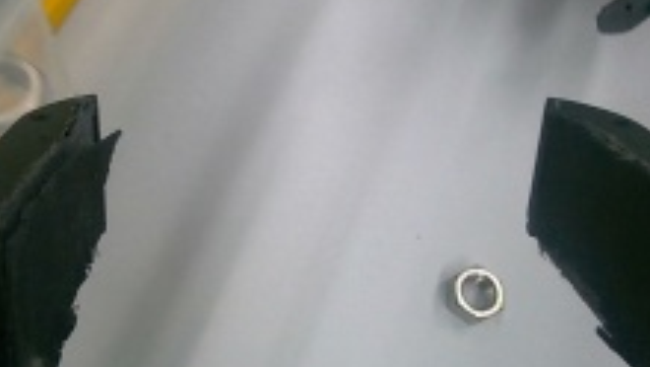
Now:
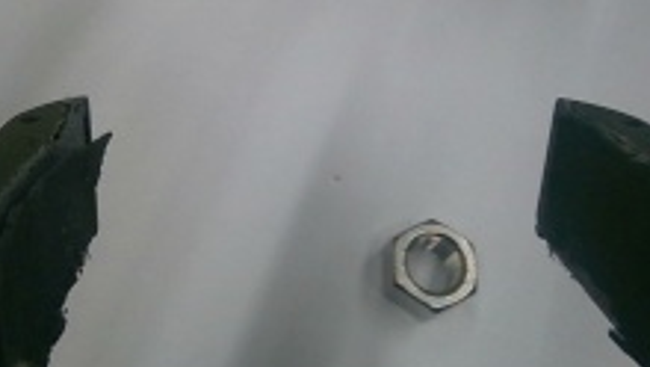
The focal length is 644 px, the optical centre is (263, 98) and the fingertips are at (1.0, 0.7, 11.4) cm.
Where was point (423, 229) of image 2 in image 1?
[472, 271]
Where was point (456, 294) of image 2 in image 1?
[491, 309]
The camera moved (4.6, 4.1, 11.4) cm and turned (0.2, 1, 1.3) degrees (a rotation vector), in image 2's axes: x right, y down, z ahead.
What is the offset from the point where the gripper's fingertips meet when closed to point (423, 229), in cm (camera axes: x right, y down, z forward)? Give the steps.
Same point in image 1: (472, 271)
Lens distortion: small
Without the rotation = (472, 271) rotated by (-0.2, -1, -1.3) degrees = (464, 268)
Shift in x = 464 - 423 = 41 px
Pixels from centre = 464 - 263 = 201 px
Depth = (focal length * move right - pixels from centre * move ahead) / shift = (644 * 4.6 - 201 * 11.4) / 41 = (2962.4 - 2291.4) / 41 = 671 / 41 = 16.4 cm
Right of the camera = (x - centre x) * depth / focal length = (423 - 263) * 16.4 / 644 = 4.1 cm
Down from the camera = (y - centre y) * depth / focal length = (229 - 98) * 16.4 / 644 = 3.3 cm
From the fingertips = (right, down, depth) - fingertips = (4.1, 3.3, 16.4) - (1.0, 0.7, 11.4) = (3.1, 2.6, 5.0) cm
Is that point where the fingertips would close? no
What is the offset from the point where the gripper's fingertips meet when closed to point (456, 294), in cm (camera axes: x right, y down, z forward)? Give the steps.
Same point in image 1: (491, 309)
Lens distortion: small, but the parallax is too slight for a reliable depth
Estimated depth ≈ 15.2 cm
Right of the camera = (x - centre x) * depth / focal length = (456 - 263) * 15.2 / 644 = 4.6 cm
Down from the camera = (y - centre y) * depth / focal length = (294 - 98) * 15.2 / 644 = 4.6 cm
From the fingertips = (right, down, depth) - fingertips = (4.6, 4.6, 15.2) - (1.0, 0.7, 11.4) = (3.6, 3.9, 3.8) cm
Is that point where the fingertips would close? no
